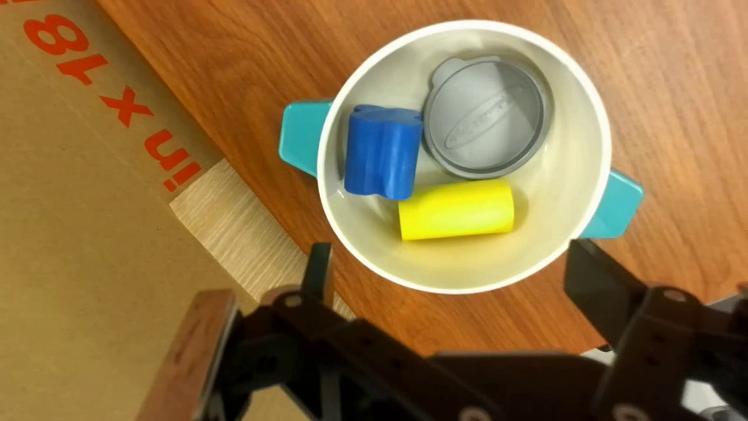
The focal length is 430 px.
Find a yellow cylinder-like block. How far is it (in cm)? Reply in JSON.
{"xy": [463, 208], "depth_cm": 22.9}
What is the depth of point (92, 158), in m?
0.222
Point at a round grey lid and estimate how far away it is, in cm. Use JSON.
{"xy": [487, 113], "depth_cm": 23.3}
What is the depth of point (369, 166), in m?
0.213
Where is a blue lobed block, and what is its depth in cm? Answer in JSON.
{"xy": [385, 129], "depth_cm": 20.5}
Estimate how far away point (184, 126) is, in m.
0.282
